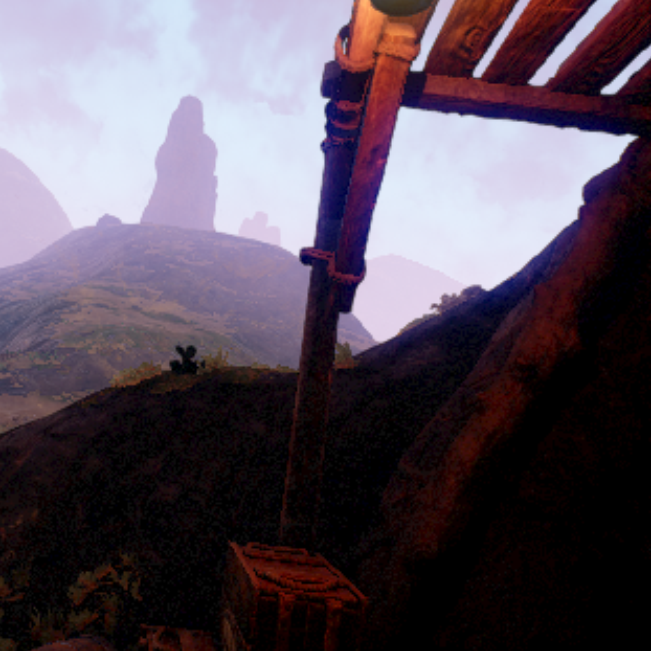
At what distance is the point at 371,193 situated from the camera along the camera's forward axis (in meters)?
4.49

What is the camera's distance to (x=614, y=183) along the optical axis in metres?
5.37

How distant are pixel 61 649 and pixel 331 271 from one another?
306 cm

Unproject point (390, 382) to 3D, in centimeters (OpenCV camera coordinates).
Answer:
(69, 59, 797)

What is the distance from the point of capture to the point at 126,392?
8.58 m

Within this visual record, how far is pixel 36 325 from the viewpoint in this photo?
48.2 metres

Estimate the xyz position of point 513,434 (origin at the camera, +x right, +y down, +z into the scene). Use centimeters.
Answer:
(126, 70, 498)

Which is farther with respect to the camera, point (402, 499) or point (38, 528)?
point (38, 528)

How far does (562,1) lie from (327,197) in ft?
6.74

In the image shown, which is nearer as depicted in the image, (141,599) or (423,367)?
(141,599)

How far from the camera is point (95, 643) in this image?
15.1 ft

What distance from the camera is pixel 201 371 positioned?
28.6 ft

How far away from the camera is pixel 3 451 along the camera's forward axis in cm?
738

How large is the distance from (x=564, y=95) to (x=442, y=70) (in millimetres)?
866

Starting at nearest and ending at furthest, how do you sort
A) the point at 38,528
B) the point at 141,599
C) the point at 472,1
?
the point at 472,1 → the point at 141,599 → the point at 38,528

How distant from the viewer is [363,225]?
468cm

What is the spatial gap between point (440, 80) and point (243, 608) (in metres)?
3.64

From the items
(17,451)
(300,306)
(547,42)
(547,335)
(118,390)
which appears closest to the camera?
(547,42)

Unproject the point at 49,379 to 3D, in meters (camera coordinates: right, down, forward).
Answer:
(-15.44, 2.93, 36.18)

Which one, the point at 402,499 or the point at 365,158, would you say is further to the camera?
the point at 402,499

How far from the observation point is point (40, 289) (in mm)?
67487

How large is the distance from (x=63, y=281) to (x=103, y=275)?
19.2 ft

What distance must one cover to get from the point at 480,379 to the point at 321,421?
1466mm
